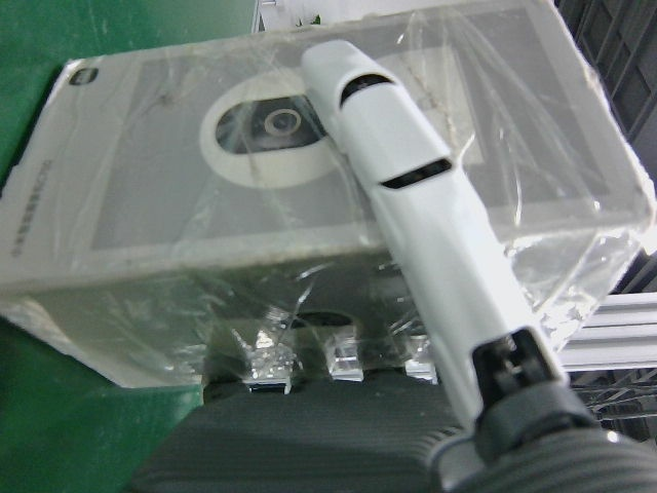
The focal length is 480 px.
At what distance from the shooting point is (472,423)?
0.104 meters

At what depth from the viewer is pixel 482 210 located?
16.4 cm

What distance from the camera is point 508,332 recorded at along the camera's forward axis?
0.105 m

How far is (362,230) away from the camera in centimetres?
18.5

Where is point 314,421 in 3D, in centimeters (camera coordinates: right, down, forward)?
(-0.5, 5.6, 15.5)

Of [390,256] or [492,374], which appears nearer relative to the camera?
[492,374]

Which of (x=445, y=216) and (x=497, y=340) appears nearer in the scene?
(x=497, y=340)

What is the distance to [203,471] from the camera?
15.3cm

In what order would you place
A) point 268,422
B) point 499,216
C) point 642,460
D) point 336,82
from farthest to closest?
point 336,82, point 268,422, point 499,216, point 642,460

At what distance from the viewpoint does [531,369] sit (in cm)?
9.9

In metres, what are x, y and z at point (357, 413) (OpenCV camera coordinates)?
(0.009, 0.053, 0.154)

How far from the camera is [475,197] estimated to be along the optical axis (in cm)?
16.6

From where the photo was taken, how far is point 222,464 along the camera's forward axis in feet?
0.485

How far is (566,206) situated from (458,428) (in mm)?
91

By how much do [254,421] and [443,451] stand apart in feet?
0.238

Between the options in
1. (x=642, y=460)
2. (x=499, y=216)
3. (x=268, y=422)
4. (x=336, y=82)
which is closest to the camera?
(x=642, y=460)

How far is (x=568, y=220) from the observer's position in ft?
0.557

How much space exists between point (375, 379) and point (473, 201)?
0.253 feet

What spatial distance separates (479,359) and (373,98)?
122 mm

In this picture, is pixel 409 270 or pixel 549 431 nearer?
pixel 549 431

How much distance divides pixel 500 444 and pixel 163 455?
11.5cm

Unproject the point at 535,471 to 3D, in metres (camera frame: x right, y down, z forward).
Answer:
(0.038, 0.041, 0.088)

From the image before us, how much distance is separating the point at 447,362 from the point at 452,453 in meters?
0.024
